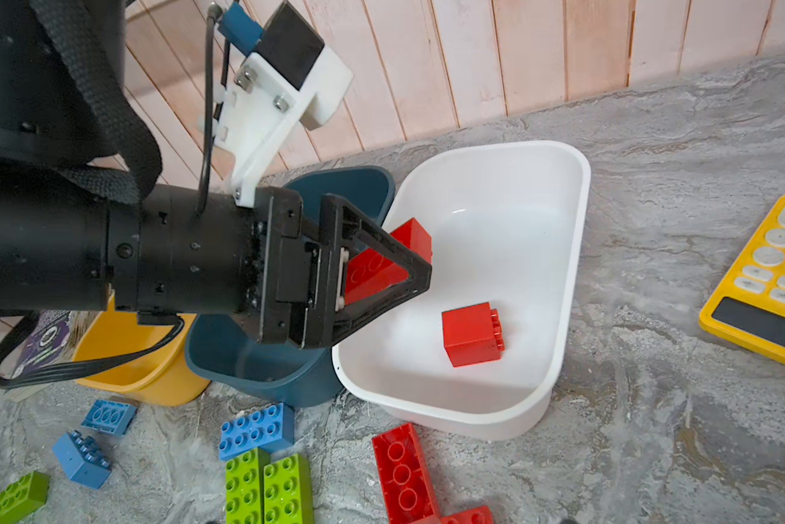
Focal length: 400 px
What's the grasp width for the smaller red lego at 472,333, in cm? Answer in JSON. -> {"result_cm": 4.5}
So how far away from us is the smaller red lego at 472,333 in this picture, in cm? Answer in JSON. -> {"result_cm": 30.5}
